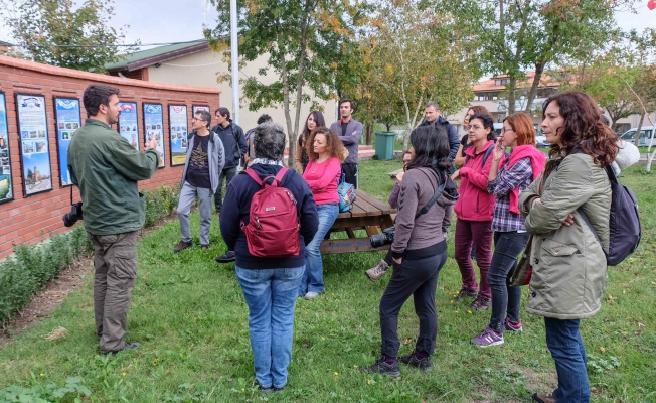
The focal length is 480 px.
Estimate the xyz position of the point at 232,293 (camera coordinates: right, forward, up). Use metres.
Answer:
(-0.96, 4.80, -0.93)

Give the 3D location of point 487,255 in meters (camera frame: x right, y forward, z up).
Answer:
(1.42, 4.24, -0.48)

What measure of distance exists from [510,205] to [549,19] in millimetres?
11285

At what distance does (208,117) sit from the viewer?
6.23 meters

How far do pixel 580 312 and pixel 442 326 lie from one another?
1.78m

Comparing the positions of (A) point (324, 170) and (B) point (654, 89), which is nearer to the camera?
(A) point (324, 170)

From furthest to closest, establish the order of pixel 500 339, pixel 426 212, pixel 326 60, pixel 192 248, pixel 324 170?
pixel 326 60 → pixel 192 248 → pixel 324 170 → pixel 500 339 → pixel 426 212

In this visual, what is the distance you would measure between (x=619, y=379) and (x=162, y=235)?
574 centimetres

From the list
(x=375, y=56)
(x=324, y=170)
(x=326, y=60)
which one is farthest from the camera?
(x=375, y=56)

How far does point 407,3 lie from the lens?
60.5 ft

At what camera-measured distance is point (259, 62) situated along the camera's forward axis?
750 inches

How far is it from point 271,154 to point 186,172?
3.70 m

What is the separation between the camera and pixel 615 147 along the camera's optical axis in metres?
2.39

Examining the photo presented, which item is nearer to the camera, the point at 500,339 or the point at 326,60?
the point at 500,339

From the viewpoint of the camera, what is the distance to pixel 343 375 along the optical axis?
3.33 metres

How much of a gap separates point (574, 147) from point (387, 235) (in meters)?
1.38

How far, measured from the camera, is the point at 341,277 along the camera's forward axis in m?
5.40

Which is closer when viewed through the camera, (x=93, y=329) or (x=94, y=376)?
(x=94, y=376)

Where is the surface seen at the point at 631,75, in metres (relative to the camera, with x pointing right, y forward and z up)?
(11.62, 18.22, 4.84)

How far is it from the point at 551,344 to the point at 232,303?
2.91 m

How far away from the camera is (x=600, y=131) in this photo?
2.39 meters

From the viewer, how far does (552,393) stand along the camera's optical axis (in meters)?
3.02

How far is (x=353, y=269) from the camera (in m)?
5.67
